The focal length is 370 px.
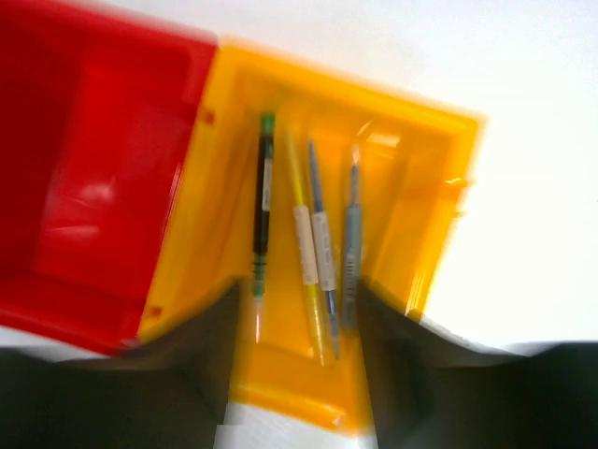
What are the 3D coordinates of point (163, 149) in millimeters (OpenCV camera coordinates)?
(-90, -50, 235)

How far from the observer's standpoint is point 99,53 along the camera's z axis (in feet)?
0.664

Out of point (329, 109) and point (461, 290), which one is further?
point (461, 290)

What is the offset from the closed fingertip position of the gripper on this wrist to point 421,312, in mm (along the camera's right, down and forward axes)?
(54, 15, 14)

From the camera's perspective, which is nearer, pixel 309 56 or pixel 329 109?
pixel 329 109

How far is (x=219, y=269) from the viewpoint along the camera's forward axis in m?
0.237

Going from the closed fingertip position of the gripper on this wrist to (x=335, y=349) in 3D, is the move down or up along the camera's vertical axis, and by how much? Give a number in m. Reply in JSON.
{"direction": "down", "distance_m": 0.054}

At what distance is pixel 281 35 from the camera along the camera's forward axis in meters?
0.235

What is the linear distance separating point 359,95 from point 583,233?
7.11 inches

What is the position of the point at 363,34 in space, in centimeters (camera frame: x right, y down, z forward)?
(3.8, -12.3, 23.3)

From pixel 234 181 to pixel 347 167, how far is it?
7.0cm

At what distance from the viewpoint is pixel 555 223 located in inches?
9.15

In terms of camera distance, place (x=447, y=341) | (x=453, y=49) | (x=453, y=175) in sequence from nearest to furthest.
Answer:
(x=447, y=341) → (x=453, y=175) → (x=453, y=49)

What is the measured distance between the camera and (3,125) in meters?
0.189

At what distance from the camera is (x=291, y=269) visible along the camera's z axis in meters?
0.235

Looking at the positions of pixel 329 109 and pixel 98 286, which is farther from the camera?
pixel 98 286

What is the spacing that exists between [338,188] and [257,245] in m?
0.062

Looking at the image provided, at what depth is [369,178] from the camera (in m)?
0.231

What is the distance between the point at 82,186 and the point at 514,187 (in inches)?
10.98

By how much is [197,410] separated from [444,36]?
24.9 cm

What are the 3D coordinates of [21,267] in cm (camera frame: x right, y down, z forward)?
(-17.9, 2.6, 23.1)

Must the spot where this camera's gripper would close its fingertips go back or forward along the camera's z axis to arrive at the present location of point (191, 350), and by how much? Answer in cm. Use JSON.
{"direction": "back", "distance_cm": 7.2}

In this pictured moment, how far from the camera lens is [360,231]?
0.738 feet

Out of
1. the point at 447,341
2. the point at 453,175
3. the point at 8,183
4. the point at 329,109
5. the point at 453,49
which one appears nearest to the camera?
the point at 447,341

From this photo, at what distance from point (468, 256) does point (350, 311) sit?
0.084 metres

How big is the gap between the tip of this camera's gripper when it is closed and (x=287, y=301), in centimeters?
9.1

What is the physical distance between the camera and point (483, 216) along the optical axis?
0.234 metres
